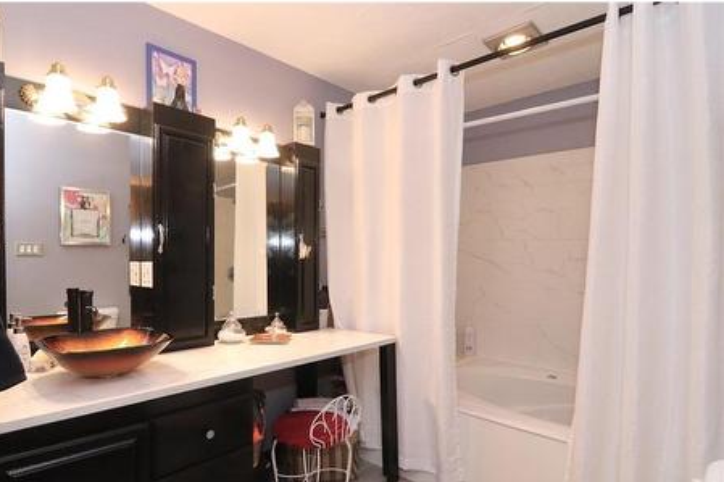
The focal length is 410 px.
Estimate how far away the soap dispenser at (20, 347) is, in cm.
138.3
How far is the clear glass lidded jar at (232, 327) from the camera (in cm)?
205.1
